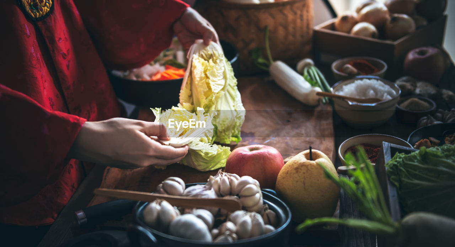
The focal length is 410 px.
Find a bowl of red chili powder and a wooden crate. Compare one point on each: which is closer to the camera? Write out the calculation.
Bowl of red chili powder: pixel (368, 144), depth ≈ 73.1 cm
Wooden crate: pixel (374, 47), depth ≈ 102.6 cm
Compare the depths: 73.1 < 102.6
Closer: bowl of red chili powder
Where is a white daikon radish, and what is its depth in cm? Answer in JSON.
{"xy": [286, 76], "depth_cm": 100.9}
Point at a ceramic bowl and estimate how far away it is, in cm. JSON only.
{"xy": [160, 87], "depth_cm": 85.6}
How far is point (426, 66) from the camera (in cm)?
95.8
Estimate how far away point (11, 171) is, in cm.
54.9
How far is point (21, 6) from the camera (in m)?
0.65
